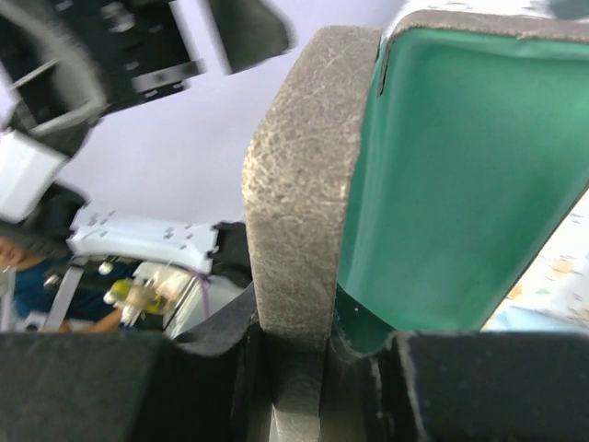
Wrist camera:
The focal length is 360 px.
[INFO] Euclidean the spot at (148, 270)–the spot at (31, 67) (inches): 39.1
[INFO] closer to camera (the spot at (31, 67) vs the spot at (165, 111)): spot at (31, 67)
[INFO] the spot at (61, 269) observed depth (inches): 31.6
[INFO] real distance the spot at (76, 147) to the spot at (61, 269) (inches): 23.7
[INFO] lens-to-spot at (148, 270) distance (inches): 42.8
